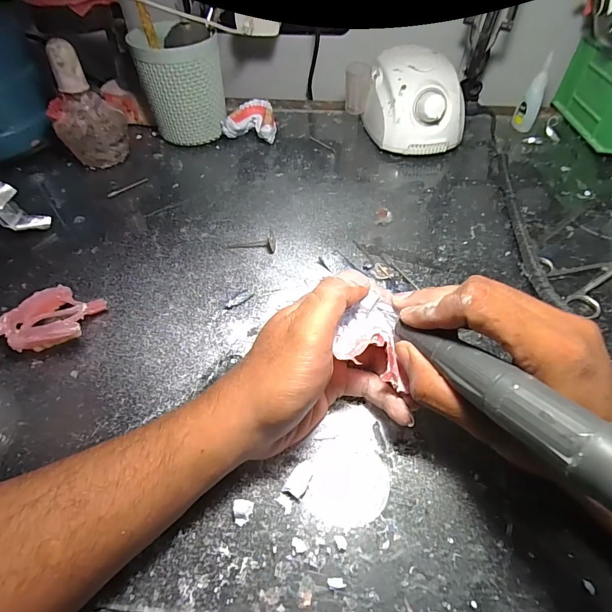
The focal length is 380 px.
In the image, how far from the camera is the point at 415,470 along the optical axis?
0.23 metres

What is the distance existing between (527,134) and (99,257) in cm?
53.4

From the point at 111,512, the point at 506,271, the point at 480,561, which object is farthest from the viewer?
the point at 506,271

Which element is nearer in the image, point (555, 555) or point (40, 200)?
point (555, 555)

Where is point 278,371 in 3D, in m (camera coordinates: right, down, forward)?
(-0.014, 0.034, 0.193)

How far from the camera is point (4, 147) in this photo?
42.6 cm

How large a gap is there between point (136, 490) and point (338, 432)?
124 mm

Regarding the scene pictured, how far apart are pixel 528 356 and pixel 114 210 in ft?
1.30

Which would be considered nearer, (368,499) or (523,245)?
(368,499)

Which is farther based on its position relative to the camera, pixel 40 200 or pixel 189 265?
pixel 40 200

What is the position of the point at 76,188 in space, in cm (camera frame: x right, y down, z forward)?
(-25.7, -13.2, 42.2)

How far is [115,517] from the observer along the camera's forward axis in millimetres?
168

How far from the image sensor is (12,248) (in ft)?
1.17

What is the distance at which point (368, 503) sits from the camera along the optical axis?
222 millimetres

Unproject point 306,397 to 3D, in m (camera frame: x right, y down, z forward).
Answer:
(0.000, 0.047, 0.194)

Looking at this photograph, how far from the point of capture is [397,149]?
17.57 inches

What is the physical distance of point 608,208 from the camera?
1.306 feet

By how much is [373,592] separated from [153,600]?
11.5 centimetres

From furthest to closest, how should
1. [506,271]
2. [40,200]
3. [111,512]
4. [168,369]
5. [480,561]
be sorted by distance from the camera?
[40,200], [506,271], [168,369], [480,561], [111,512]

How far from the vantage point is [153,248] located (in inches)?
14.06

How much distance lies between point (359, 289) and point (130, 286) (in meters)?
0.21

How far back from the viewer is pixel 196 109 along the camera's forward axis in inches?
17.16

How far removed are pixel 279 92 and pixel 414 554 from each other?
59.5 cm
